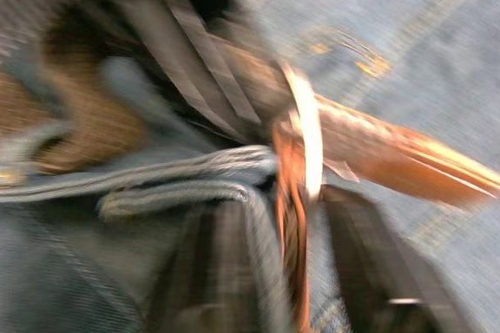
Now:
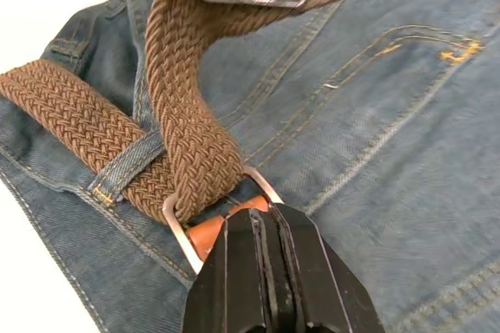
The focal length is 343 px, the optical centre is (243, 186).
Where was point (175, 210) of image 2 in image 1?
moved
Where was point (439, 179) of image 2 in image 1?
hidden
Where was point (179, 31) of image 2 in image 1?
moved
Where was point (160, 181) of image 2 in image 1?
moved
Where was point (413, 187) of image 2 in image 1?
hidden
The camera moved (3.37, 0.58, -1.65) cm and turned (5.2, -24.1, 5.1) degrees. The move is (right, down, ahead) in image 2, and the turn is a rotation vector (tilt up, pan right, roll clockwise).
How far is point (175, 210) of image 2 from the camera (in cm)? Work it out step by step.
In image 1: it moved, so can't triangulate
Depth by eye ≈ 11.4 cm
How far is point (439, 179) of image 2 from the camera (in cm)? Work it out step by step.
In image 1: hidden, so can't triangulate
Depth by eye ≈ 14.3 cm
